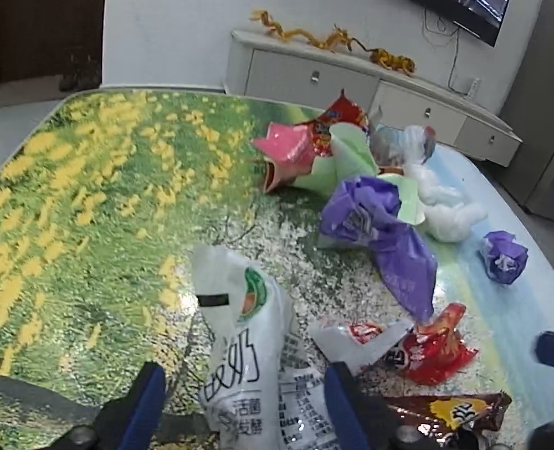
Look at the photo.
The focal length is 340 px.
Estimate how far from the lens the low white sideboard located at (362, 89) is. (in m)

1.423

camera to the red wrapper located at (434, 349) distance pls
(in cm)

15.1

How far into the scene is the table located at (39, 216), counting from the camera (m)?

0.188

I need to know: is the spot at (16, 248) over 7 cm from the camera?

yes

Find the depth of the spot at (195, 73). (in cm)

150.7

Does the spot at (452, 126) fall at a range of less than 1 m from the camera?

no

